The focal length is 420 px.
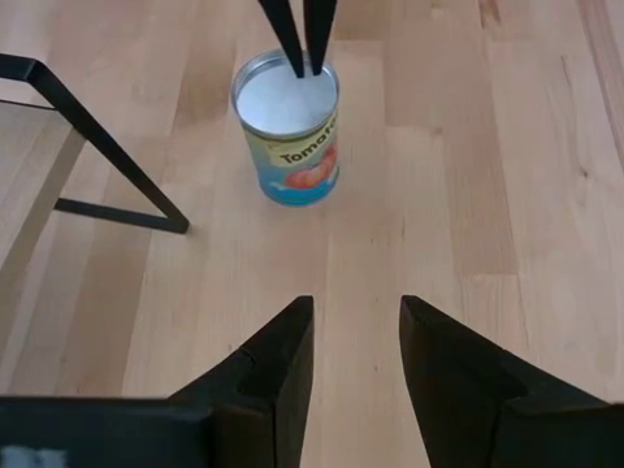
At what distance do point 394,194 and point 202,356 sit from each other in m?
0.192

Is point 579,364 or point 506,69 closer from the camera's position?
point 579,364

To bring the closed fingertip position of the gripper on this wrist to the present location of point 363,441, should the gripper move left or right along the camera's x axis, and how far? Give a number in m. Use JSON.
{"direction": "right", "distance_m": 0.022}

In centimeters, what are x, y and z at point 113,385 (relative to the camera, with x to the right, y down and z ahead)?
(-14.0, 10.7, 29.4)

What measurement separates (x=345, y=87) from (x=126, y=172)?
0.718ft

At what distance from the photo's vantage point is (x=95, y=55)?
41.7 cm

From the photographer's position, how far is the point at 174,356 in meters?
0.300

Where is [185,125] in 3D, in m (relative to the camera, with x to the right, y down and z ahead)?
(-0.114, -0.097, 0.378)

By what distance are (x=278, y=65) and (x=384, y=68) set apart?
0.536 feet

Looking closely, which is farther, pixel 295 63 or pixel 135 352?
pixel 135 352

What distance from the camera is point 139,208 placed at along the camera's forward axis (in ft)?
1.142

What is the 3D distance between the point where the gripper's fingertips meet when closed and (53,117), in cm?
17.9

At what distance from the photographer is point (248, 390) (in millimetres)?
60

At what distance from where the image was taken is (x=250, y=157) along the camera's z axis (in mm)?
361

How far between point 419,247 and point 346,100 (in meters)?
0.151

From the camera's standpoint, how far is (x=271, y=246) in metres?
0.328

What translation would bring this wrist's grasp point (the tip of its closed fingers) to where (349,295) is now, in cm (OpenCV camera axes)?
(1.6, 2.5, 20.0)

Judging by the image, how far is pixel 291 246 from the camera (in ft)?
1.073

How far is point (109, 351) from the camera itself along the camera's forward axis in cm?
30.4

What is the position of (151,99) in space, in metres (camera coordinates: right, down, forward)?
(-0.149, -0.125, 0.392)

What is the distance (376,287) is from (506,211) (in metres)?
0.121

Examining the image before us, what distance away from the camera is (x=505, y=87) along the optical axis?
0.372m

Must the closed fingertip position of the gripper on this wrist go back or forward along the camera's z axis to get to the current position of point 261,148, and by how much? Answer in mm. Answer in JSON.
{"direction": "forward", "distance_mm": 163}

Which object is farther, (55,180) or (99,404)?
(55,180)

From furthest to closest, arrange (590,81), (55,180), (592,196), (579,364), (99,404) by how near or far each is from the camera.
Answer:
(590,81)
(592,196)
(579,364)
(55,180)
(99,404)

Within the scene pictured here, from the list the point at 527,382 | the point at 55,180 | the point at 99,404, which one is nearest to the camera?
the point at 99,404

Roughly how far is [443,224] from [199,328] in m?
0.201
